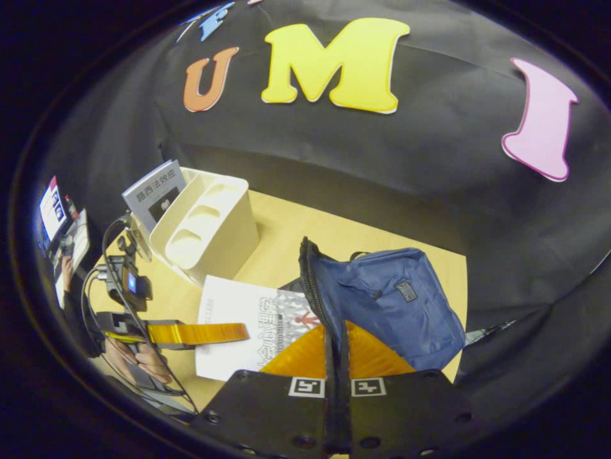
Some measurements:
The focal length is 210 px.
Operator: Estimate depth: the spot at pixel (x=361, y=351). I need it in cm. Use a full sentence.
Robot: The spot at pixel (x=361, y=351) appears at a camera distance of 9.1 cm.
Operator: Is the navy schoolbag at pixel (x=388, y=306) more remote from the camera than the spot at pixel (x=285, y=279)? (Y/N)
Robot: N.
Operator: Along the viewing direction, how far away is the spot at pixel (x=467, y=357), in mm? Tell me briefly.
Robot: The depth of the spot at pixel (x=467, y=357) is 550 mm.
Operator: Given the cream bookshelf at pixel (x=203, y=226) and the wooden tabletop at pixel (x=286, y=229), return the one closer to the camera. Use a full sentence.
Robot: When the cream bookshelf at pixel (x=203, y=226) and the wooden tabletop at pixel (x=286, y=229) are compared by distance to the camera, the closer is the cream bookshelf.
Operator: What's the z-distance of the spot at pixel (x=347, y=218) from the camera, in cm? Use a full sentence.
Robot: The spot at pixel (x=347, y=218) appears at a camera distance of 59.6 cm.
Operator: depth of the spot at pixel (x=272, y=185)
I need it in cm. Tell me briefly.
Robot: The spot at pixel (x=272, y=185) sits 66.5 cm from the camera.
